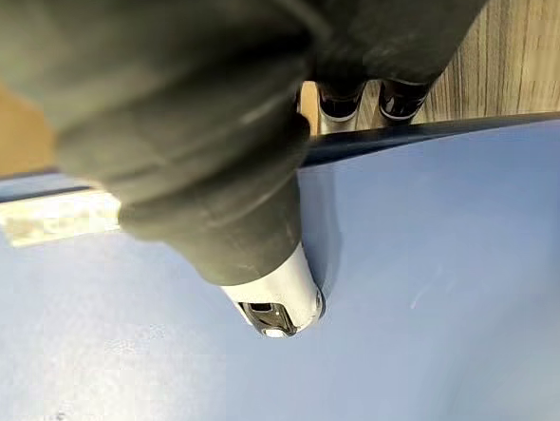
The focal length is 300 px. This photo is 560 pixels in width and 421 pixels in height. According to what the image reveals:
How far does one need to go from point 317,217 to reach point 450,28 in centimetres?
5.4

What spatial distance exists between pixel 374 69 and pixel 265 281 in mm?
56

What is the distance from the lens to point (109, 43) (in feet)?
0.131

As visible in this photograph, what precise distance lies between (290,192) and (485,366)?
110 millimetres

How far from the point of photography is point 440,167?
96mm

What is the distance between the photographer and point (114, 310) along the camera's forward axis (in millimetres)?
94

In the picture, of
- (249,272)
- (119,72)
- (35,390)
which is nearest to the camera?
(119,72)

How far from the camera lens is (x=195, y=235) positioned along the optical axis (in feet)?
0.201

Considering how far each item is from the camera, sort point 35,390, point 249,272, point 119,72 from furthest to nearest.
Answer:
point 35,390 > point 249,272 > point 119,72

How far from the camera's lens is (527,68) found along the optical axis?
25.76 inches

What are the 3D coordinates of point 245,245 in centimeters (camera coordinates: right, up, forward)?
(-0.8, -0.8, 6.7)

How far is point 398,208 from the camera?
0.319 feet

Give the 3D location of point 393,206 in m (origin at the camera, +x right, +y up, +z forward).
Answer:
(0.036, 0.001, 0.097)

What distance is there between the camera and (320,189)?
91 millimetres

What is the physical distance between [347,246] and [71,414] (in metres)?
0.141

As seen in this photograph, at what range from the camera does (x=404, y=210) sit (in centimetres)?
9.8

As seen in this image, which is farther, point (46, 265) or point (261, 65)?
point (46, 265)

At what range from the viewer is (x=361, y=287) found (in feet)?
0.339

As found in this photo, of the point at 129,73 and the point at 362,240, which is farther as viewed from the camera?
the point at 362,240

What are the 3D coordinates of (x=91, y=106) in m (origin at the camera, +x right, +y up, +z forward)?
(-0.028, 0.015, 0.045)

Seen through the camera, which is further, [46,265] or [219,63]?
[46,265]

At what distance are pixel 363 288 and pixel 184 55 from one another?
8.8 cm

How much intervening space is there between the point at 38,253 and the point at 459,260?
0.136m
